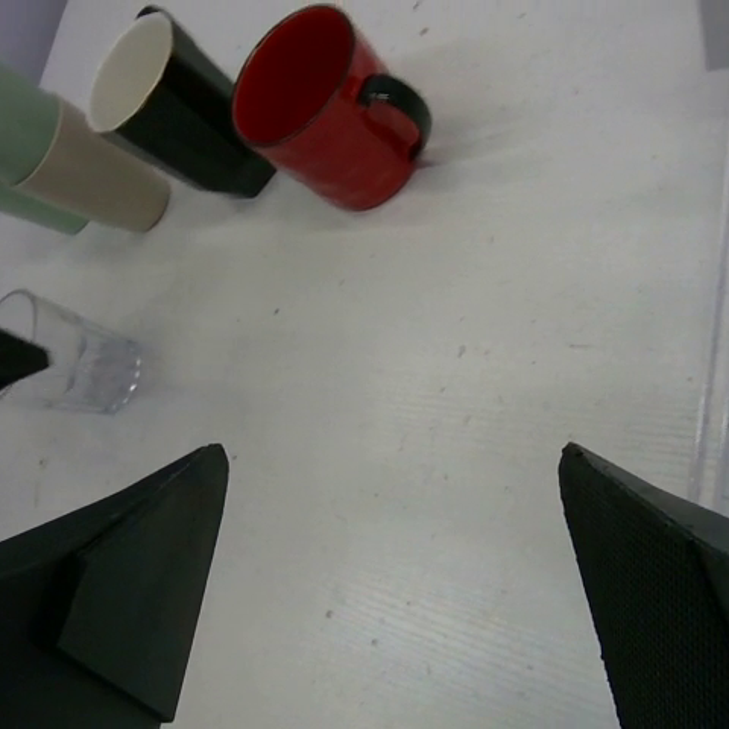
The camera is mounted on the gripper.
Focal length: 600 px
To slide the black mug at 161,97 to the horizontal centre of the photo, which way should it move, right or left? Right
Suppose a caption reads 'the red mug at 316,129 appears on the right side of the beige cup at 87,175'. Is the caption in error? No
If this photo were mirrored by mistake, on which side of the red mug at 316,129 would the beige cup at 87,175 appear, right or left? Right
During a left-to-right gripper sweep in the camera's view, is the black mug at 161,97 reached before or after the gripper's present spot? Before
